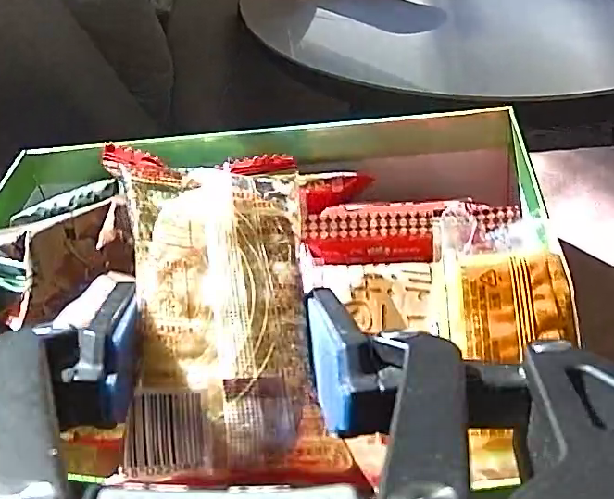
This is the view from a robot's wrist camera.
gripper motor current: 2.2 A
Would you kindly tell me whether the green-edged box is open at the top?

Yes, it is open.

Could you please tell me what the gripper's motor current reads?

2.2 A

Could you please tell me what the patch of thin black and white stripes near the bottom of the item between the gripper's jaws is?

A barcode

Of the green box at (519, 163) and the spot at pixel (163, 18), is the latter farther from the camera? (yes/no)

yes

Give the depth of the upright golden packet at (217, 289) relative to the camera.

Estimated at 4.8 in.

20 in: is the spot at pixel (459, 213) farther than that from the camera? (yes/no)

no

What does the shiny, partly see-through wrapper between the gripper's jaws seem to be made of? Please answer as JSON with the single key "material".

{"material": "plastic"}

